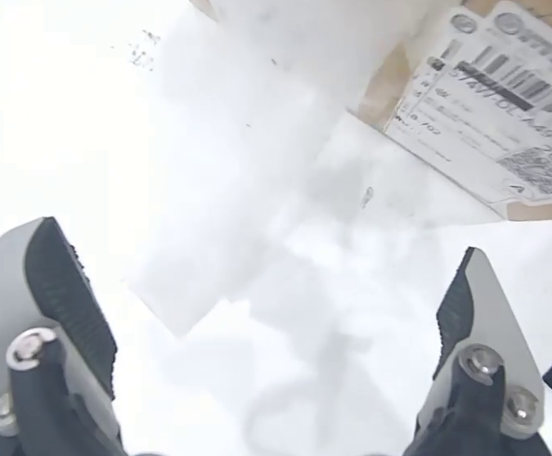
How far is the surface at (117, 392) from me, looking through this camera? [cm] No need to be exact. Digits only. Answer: 25
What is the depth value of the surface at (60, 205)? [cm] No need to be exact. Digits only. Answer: 25
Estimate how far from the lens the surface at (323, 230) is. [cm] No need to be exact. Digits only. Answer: 24
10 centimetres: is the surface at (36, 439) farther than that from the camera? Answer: no
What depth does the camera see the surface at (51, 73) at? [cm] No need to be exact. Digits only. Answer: 25
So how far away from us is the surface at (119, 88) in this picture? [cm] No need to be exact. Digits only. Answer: 25
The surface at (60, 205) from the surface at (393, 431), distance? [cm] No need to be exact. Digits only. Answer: 26
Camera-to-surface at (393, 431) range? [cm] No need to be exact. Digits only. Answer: 24
